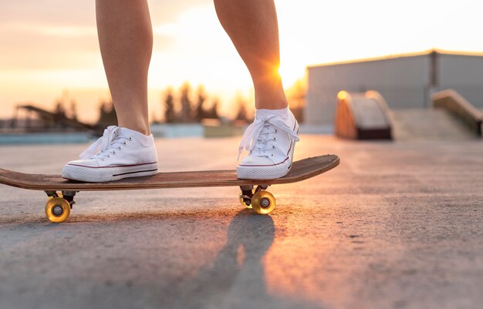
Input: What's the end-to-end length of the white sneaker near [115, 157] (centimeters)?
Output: 24.3 cm
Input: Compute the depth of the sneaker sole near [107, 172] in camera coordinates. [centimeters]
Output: 187.9 cm
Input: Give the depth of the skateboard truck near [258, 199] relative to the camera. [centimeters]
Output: 187.0 cm
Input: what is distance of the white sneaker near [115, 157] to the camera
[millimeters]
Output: 1914 mm
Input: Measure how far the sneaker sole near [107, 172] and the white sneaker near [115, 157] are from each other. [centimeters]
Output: 5.3 cm
